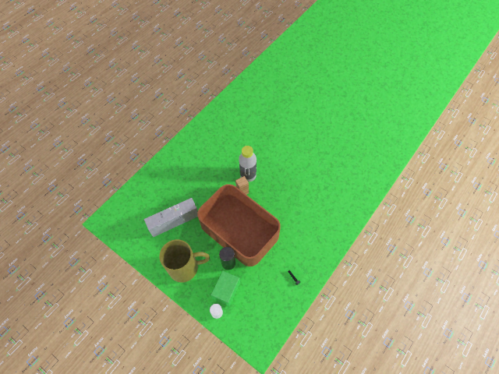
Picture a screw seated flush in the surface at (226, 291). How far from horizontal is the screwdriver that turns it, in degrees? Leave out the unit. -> 90
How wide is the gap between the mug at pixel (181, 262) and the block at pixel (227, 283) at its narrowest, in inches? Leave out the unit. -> 1.7
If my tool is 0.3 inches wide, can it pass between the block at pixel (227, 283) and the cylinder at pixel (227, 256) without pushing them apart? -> Yes
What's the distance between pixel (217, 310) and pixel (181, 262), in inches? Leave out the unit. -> 6.6
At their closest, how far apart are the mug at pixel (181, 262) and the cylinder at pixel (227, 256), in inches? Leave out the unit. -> 1.0
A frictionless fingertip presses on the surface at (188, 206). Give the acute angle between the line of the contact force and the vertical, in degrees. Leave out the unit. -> 1
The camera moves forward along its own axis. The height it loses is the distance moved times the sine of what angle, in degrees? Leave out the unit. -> 62
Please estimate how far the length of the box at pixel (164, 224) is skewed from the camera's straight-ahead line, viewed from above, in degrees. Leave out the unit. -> 64
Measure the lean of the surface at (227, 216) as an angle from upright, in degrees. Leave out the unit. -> 90
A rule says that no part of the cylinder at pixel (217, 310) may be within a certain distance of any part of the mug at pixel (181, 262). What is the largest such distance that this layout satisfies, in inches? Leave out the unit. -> 3.7
